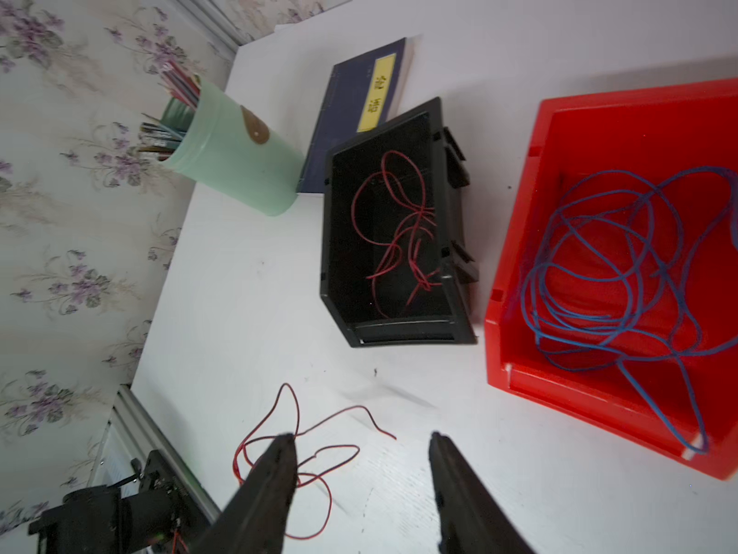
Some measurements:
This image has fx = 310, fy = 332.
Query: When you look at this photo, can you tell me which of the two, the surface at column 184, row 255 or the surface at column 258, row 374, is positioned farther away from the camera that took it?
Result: Between the surface at column 184, row 255 and the surface at column 258, row 374, the greater distance from the camera belongs to the surface at column 184, row 255.
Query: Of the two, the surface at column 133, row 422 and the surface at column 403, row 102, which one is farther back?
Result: Of the surface at column 133, row 422 and the surface at column 403, row 102, the more remote from the camera is the surface at column 133, row 422.
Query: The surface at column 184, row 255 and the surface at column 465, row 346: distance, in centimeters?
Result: The vector from the surface at column 184, row 255 to the surface at column 465, row 346 has a length of 55.5 centimeters.
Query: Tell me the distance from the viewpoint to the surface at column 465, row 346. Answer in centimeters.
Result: The surface at column 465, row 346 is at a depth of 27.8 centimeters.
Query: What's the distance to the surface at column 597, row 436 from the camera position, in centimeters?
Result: From where the picture was taken, the surface at column 597, row 436 is about 22.0 centimeters away.
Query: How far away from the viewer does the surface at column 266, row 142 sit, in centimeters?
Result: The surface at column 266, row 142 is at a depth of 38.9 centimeters.
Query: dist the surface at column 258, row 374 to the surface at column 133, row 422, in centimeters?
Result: The 3D distance between the surface at column 258, row 374 and the surface at column 133, row 422 comes to 36.5 centimeters.
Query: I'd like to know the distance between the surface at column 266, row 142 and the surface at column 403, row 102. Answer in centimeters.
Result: The segment joining the surface at column 266, row 142 and the surface at column 403, row 102 has a length of 17.7 centimeters.
